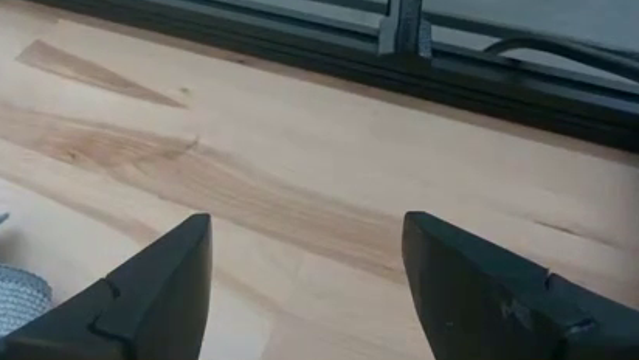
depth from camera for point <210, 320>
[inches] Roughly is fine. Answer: About 7 in.
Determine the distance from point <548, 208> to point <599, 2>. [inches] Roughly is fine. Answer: Close to 77 in.
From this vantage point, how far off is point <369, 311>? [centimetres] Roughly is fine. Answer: 17 cm or so.
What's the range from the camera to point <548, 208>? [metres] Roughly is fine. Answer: Roughly 0.20 m from the viewpoint.
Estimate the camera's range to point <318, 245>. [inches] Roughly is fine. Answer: Roughly 7 in from the viewpoint.
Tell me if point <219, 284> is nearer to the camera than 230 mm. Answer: Yes
